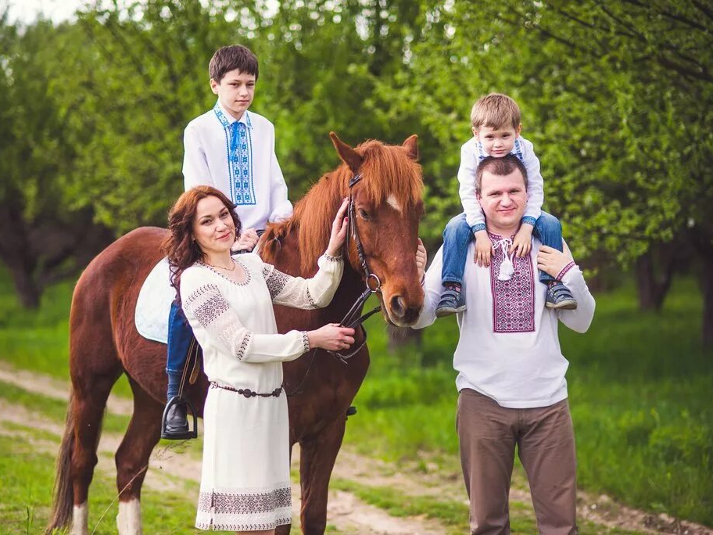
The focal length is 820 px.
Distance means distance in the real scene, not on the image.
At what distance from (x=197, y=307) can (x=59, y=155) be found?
56.9 ft

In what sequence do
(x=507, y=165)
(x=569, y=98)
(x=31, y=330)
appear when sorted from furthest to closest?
(x=31, y=330)
(x=569, y=98)
(x=507, y=165)

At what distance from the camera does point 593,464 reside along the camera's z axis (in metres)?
6.90

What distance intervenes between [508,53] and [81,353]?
5.71 m

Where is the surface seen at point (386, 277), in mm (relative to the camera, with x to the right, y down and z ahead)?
(125, 40, 3392)

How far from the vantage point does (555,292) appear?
343cm

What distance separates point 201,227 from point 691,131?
4.62m

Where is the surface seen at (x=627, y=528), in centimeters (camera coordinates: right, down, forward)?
(191, 183, 578)

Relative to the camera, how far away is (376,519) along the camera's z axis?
613 centimetres

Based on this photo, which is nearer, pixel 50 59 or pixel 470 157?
pixel 470 157

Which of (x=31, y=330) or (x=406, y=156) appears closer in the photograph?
(x=406, y=156)

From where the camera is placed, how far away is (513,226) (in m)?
3.61

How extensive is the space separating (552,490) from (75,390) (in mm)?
3299

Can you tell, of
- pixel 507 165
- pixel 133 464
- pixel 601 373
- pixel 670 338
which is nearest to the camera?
pixel 507 165

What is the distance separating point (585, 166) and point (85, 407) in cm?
541

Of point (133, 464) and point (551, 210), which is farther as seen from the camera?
point (551, 210)

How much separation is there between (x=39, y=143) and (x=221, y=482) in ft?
57.7

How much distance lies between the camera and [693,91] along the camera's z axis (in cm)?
694

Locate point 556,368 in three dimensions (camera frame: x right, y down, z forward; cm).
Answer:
(85, 43, 349)

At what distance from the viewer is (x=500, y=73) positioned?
8.97m

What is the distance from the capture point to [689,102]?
6932 mm

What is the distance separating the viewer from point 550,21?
6399 mm

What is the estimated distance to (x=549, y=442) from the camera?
3.43 metres
